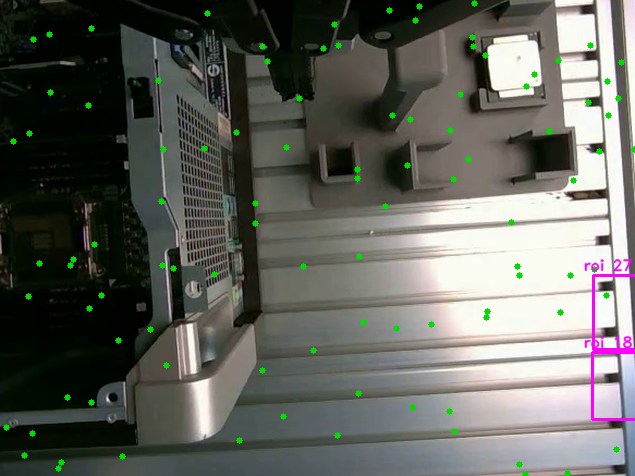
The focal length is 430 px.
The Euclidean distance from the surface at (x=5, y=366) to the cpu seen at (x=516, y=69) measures 47 cm.
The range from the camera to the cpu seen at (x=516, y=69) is 34 cm.
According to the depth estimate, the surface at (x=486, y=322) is 37 cm from the camera.
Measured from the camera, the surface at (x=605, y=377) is 37 cm away.
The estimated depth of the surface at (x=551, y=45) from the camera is 35 cm.
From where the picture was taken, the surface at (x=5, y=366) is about 33 cm away.
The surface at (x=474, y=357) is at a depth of 38 cm.
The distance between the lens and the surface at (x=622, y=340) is 37 cm.
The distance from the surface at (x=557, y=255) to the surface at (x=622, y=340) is 9 cm.
